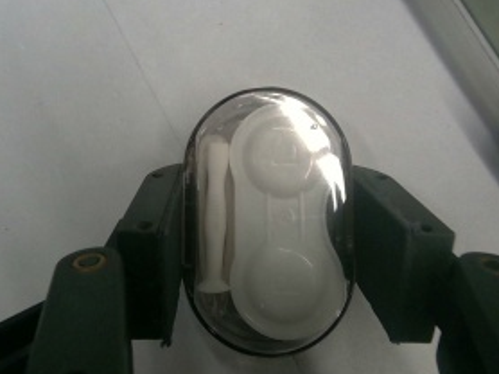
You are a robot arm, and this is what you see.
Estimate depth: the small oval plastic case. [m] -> Roughly 0.079 m
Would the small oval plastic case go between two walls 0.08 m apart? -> Yep
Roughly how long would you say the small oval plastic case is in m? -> Roughly 0.056 m
